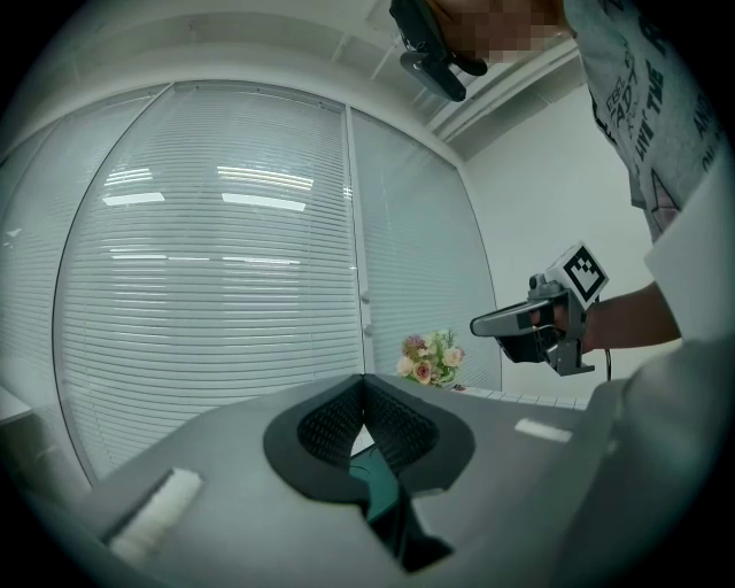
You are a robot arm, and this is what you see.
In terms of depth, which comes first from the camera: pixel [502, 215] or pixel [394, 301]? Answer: Pixel [394, 301].
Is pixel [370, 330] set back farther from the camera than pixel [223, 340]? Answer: Yes.
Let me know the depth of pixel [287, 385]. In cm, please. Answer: 42.4 centimetres.
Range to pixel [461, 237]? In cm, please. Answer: 103.1 centimetres.
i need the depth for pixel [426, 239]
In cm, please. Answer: 83.0 centimetres.
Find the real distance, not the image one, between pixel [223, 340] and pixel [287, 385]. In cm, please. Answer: 21.1 centimetres.
